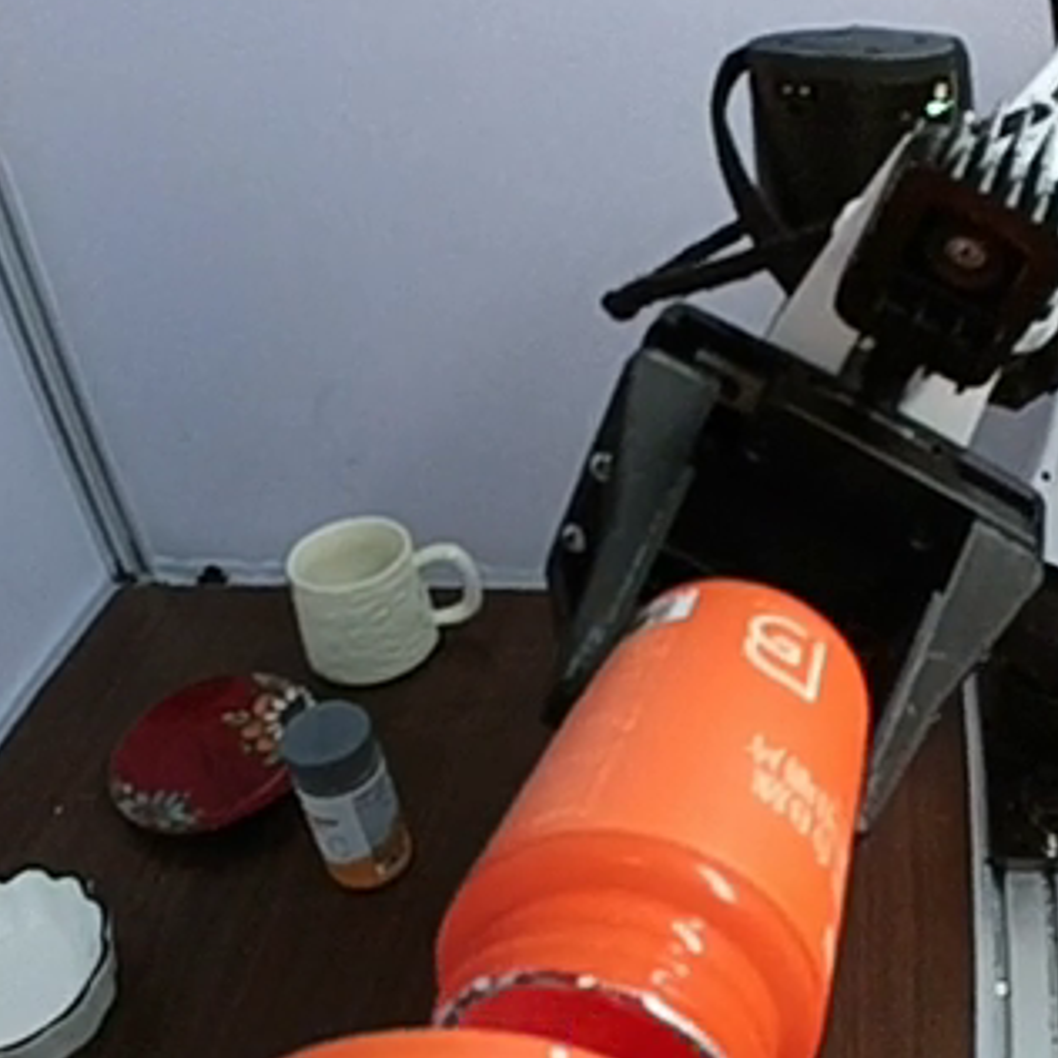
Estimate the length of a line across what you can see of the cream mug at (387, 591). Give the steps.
Actual size ~ 11.7 cm
Edges: (369, 516), (407, 672)
Apparent size = sqrt((407 - 369)**2 + (672 - 516)**2) = 161 px
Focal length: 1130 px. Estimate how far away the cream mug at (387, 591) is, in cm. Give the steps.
Distance = focal length * actual size / apparent size = 1130 * 11.7 / 161 = 82.1 cm
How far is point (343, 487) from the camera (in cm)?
93.5
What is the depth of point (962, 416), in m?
0.23
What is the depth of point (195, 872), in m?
0.70
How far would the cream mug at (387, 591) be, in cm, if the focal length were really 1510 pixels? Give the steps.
Distance = focal length * actual size / apparent size = 1510 * 11.7 / 161 = 109.7 cm
